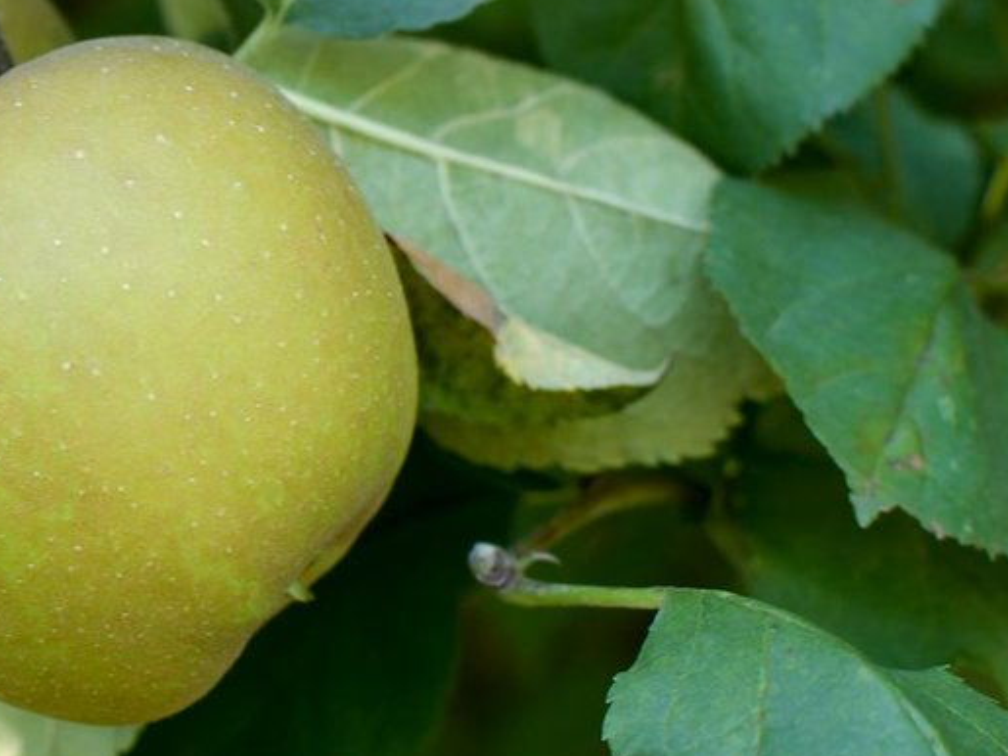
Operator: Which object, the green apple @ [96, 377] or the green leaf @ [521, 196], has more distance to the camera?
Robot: The green leaf
